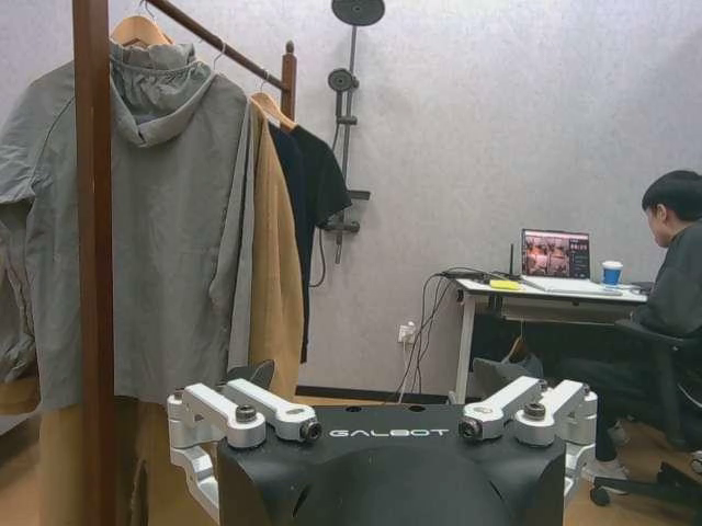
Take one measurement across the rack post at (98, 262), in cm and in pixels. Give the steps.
True size: about 5.2 cm
Endpoints: (80, 263), (111, 262)
Size in the image = sqrt((111 - 80)^2 + (263 - 262)^2) = 31 px
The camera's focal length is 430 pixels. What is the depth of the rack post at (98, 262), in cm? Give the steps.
Distance = focal length * true size / size in the image = 430 * 5.2 / 31 = 72.1 cm
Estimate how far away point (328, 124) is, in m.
2.231
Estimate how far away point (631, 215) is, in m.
2.277
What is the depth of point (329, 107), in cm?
222.2
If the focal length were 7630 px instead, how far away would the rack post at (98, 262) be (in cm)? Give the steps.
Distance = focal length * true size / size in the image = 7630 * 5.2 / 31 = 1279.9 cm
